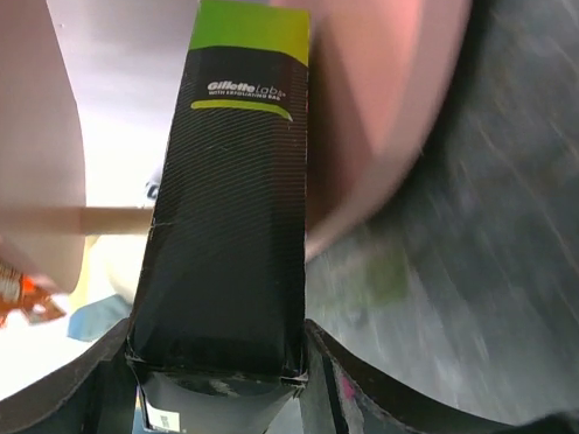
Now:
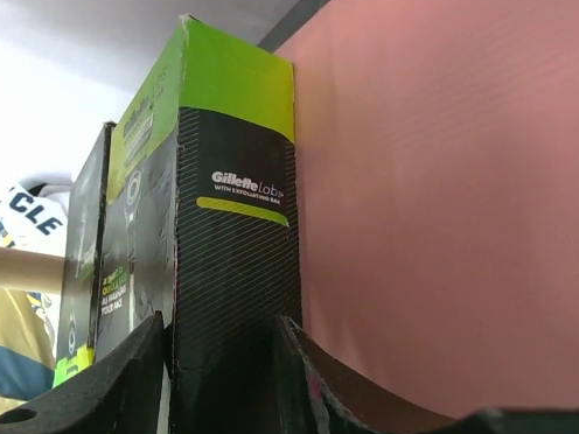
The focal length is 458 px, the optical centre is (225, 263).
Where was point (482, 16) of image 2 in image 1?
out of view
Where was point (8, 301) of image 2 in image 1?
hidden
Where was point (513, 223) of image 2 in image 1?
[335, 55]
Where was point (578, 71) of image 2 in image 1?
out of view
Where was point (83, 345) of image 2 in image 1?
hidden
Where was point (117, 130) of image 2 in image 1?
hidden
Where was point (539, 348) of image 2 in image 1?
[345, 111]
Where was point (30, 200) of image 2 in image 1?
hidden
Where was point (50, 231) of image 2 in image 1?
hidden
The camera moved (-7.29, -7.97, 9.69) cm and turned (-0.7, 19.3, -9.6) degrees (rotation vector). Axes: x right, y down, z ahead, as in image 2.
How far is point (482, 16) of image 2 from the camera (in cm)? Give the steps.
Match in image 1: out of view, so can't triangulate
Depth by eye ≈ 12.1 cm
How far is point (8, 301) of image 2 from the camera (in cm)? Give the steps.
Match in image 1: hidden, so can't triangulate
Depth by eye ≈ 58.7 cm
